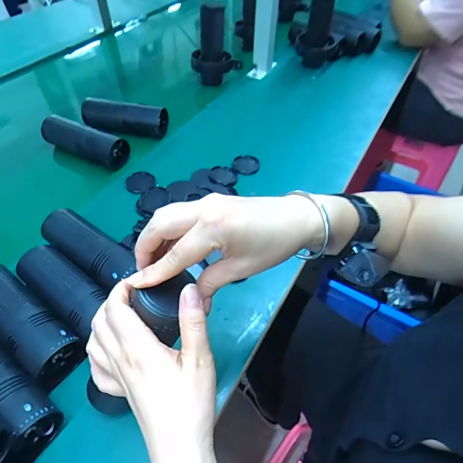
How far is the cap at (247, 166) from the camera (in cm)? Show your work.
Opposite edges: (231, 165), (260, 165)
Actual span ≈ 5.3 cm
Span in the image = 260 − 231 = 29 px
Focal length ≈ 330 px
Distance = focal length × actual span / span in the image = 330 × 5.3 / 29 = 60.3 cm
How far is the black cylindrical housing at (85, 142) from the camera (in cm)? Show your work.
Opposite edges: (41, 125), (128, 159)
Actual span ≈ 17.0 cm
Span in the image = √((128 − 41)² + (159 − 125)²) = 93 px
Distance = focal length × actual span / span in the image = 330 × 17.0 / 93 = 60.3 cm
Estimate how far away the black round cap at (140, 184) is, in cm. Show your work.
Opposite edges: (125, 182), (156, 182)
Actual span ≈ 5.2 cm
Span in the image = 156 − 125 = 31 px
Distance = focal length × actual span / span in the image = 330 × 5.2 / 31 = 55.4 cm
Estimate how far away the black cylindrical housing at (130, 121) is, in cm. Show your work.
Opposite edges: (81, 111), (168, 125)
Actual span ≈ 17.4 cm
Span in the image = √((168 − 81)² + (125 − 111)²) = 88 px
Distance = focal length × actual span / span in the image = 330 × 17.4 / 88 = 65.2 cm
